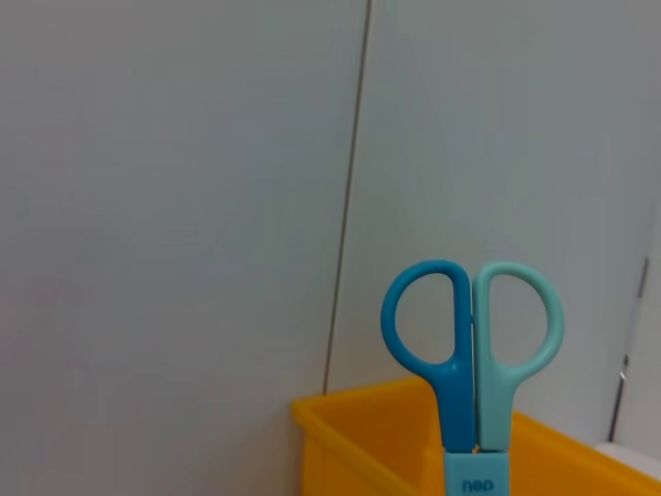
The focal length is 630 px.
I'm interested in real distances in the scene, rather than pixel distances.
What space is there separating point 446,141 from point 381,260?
0.097m

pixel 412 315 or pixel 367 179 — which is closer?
pixel 367 179

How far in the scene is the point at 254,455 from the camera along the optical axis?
0.407 meters

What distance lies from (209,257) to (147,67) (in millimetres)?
106

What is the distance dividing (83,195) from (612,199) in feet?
1.594

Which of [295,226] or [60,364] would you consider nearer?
[60,364]

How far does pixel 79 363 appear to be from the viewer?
0.324 metres

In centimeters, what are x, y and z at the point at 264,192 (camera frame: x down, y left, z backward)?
(-3.4, 3.4, -36.6)

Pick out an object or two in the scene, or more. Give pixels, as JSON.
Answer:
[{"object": "handles", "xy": [474, 342]}]

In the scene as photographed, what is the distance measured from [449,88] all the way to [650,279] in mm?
364

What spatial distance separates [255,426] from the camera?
0.402 metres

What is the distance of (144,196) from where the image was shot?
12.75 inches

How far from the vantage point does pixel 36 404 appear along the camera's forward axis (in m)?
0.316

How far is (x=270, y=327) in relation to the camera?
15.41 inches

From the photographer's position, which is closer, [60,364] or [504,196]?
[60,364]

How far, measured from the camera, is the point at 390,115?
41.0 cm

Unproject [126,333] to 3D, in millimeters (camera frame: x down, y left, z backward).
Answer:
(44, 104, -336)

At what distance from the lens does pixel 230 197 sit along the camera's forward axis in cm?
35.4
